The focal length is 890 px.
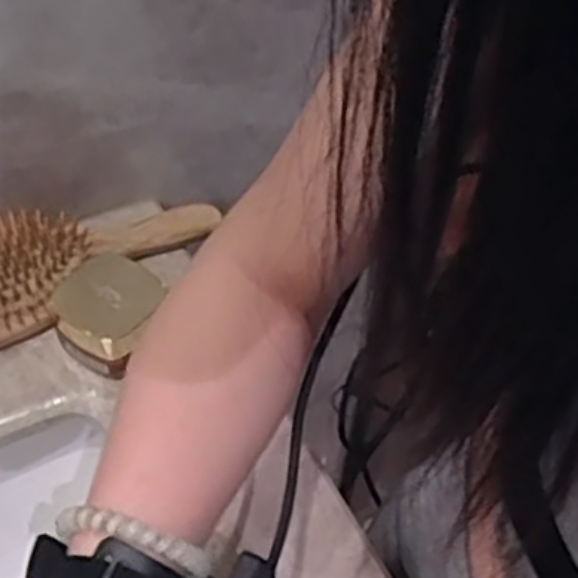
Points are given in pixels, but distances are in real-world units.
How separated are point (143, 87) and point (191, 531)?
0.33 meters

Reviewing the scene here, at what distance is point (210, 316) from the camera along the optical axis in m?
0.38

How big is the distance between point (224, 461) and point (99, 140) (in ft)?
1.00

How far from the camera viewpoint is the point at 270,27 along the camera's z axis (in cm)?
60.2

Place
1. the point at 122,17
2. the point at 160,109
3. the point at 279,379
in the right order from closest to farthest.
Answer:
1. the point at 279,379
2. the point at 122,17
3. the point at 160,109

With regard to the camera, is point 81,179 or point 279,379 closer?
point 279,379

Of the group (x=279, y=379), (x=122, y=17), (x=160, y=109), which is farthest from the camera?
(x=160, y=109)

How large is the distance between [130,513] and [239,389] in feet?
0.22

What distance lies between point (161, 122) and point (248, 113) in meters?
0.07

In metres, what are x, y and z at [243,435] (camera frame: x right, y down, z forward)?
(-0.020, 0.063, 0.380)

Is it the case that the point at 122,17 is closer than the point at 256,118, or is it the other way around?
the point at 122,17

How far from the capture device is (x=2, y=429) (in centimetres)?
56.6

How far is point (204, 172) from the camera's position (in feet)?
2.19

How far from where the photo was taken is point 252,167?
68.5cm

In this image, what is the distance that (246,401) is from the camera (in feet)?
1.25

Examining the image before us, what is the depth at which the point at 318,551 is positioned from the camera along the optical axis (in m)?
0.50

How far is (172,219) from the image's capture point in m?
0.64

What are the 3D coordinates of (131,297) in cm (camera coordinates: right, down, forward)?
(-9.8, 0.5, 55.8)

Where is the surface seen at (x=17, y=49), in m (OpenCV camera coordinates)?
(-0.157, -0.138, 0.528)

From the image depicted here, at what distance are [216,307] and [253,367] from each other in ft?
0.10

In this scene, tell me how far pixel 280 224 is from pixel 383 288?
0.07m

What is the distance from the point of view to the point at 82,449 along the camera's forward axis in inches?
23.49

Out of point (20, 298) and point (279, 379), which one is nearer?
point (279, 379)
